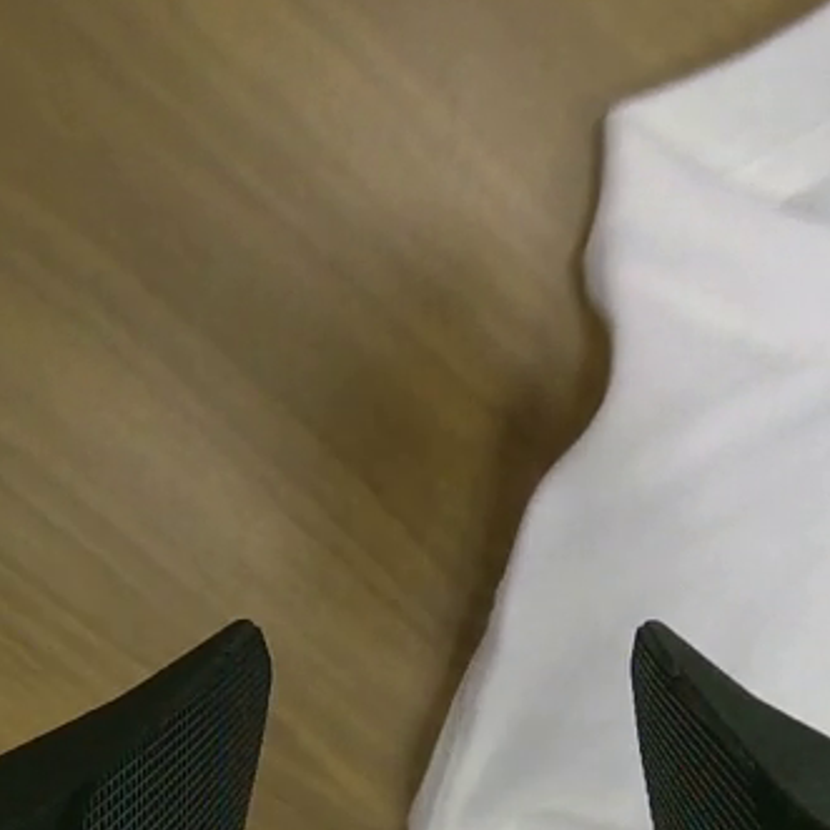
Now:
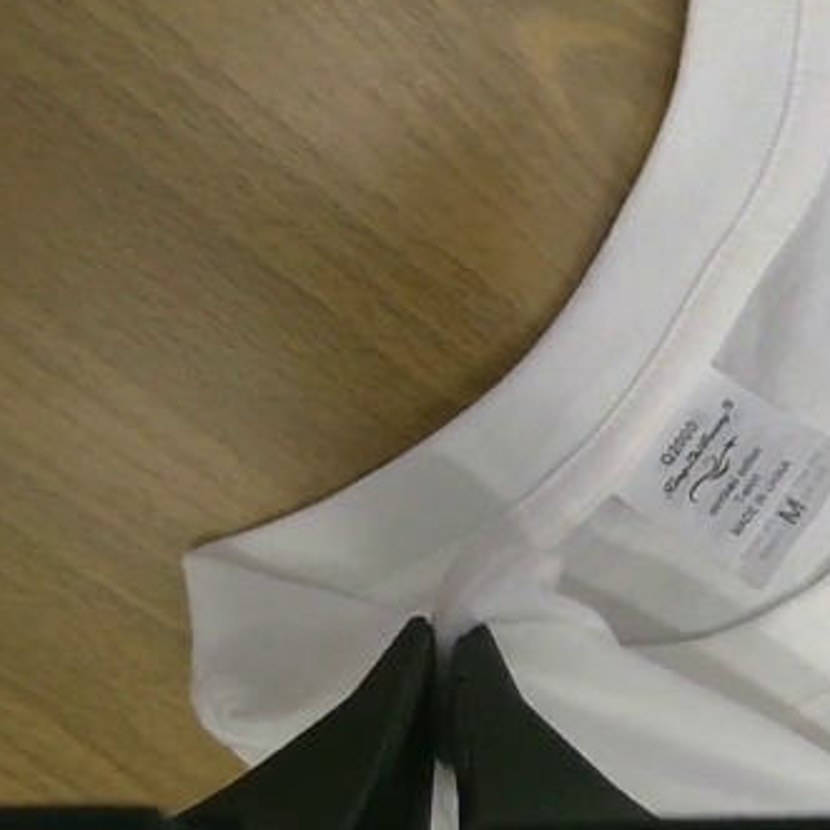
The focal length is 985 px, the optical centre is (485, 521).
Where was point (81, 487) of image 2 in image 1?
[434, 255]
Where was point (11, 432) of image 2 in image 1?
[382, 196]
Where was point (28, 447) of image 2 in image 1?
[395, 212]
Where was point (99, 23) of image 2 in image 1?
out of view
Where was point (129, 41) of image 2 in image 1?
out of view
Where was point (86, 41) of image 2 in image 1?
out of view
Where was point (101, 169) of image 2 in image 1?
out of view
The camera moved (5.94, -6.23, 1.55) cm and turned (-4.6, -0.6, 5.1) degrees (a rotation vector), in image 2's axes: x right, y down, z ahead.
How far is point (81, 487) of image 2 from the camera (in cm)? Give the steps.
Match in image 1: (434, 255)
Lens distortion: small
Without the rotation = (434, 255) rotated by (4.6, 0.6, -5.1) degrees = (416, 174)
Disparity in x = 416 - 81 = 335 px
Pixels from centre = 416 - 485 = -69 px
Depth = (focal length · move right - pixels from centre · move ahead) / disparity = (985 · 5.94 - (-69) · 1.55) / 335 = (5850.9 - (-106.95)) / 335 = 5957.85 / 335 = 17.8 cm
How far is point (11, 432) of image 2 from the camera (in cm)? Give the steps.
Match in image 1: (382, 196)
Lens distortion: small
Without the rotation = (382, 196) rotated by (4.6, 0.6, -5.1) degrees = (357, 117)
Disparity in x = 357 - 11 = 346 px
Pixels from centre = 357 - 485 = -128 px
Depth = (focal length · move right - pixels from centre · move ahead) / disparity = (985 · 5.94 - (-128) · 1.55) / 346 = (5850.9 - (-198.4)) / 346 = 6049.3 / 346 = 17.5 cm
